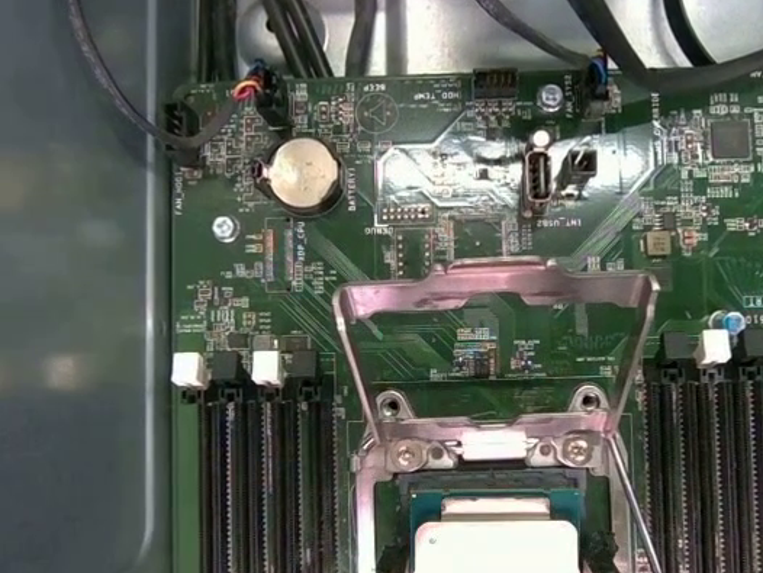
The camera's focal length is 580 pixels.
In this picture, how far from the camera is the chip at (730,137)?
A) 0.167m
B) 0.340m
A
In this picture, how far from the camera is the green board at (694,170)?
A) 0.042m
B) 0.166m
C) 0.084m
D) 0.332m
B
Teleop here, how wide is the chip at (730,137) so I can set the jaws in metres?
0.012m.
What's the straight distance from the chip at (730,137) over to the green board at (694,170) in metres?
0.015m.
